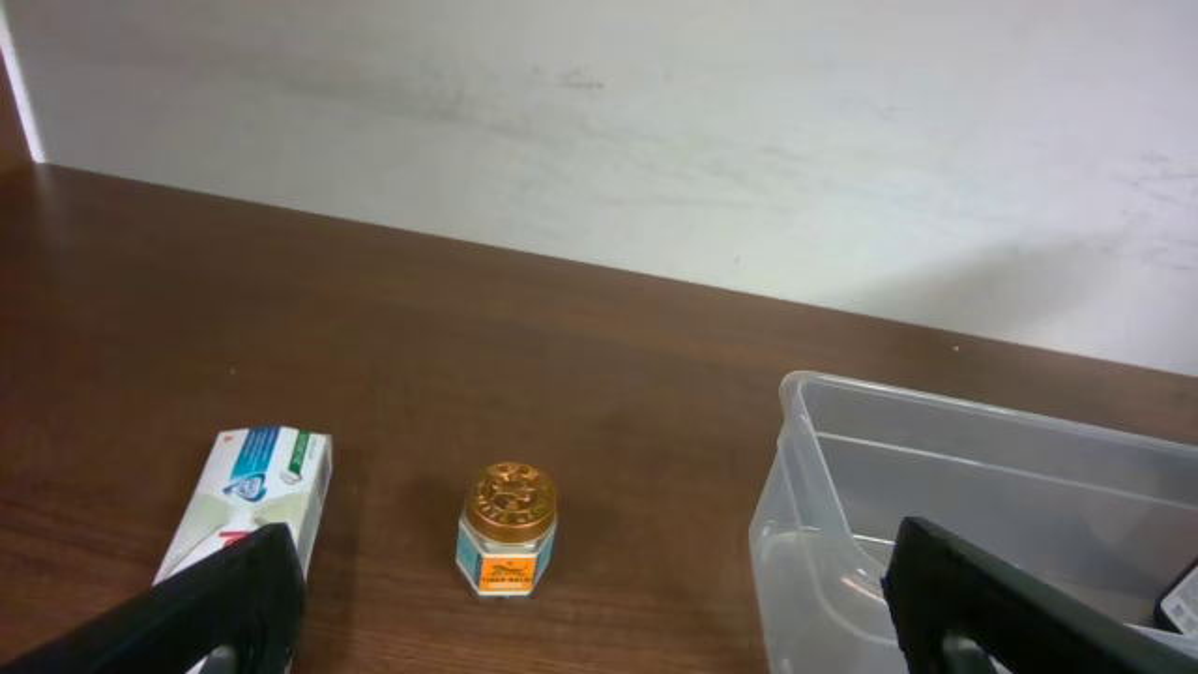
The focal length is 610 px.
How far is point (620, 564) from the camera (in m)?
0.30
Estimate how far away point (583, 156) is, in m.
0.57
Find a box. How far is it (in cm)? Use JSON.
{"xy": [1067, 495], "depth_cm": 31.6}
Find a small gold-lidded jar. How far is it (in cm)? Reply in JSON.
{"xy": [510, 513], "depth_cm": 25.5}
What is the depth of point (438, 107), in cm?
55.8
